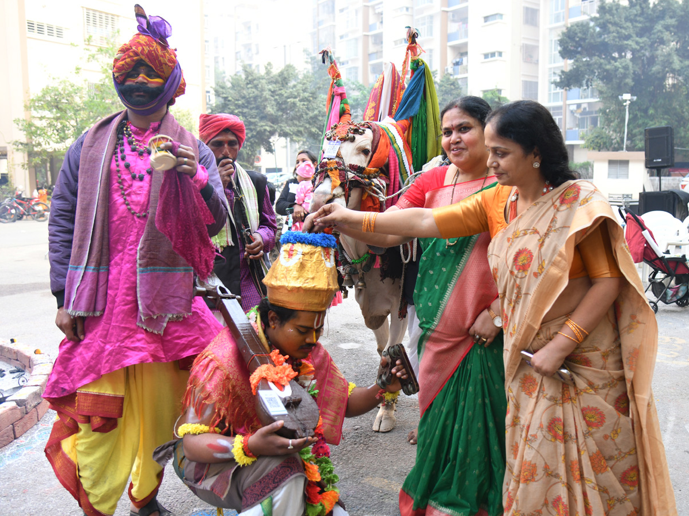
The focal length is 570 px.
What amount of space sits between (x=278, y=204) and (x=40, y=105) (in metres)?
24.8

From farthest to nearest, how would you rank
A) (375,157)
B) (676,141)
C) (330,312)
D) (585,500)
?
(676,141), (330,312), (375,157), (585,500)

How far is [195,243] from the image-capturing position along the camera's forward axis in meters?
2.78

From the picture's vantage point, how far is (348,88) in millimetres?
57289

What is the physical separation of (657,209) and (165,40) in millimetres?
13031

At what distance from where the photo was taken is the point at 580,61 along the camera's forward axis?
35575 millimetres

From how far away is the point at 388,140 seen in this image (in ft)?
12.5

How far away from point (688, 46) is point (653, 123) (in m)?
5.34

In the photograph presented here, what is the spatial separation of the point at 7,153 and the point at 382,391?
125 ft

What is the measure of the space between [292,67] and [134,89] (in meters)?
39.4

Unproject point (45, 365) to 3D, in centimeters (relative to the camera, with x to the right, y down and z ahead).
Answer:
(-259, 93, 498)

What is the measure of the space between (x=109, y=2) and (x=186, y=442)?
40.8 metres

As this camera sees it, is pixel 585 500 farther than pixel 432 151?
No

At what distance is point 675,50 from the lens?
3314 cm

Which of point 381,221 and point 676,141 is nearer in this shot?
point 381,221

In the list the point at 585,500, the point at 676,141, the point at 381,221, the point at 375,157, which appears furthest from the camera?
the point at 676,141

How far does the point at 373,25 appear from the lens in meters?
65.9

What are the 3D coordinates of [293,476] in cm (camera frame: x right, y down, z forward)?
(-20, 85, 223)

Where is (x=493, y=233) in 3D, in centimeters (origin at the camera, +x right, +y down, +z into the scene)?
(66, -11, 256)

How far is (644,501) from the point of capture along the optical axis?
2178 mm

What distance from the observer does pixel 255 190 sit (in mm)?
4164

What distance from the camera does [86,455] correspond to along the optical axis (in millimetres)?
2751

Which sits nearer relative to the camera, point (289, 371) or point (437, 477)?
point (289, 371)
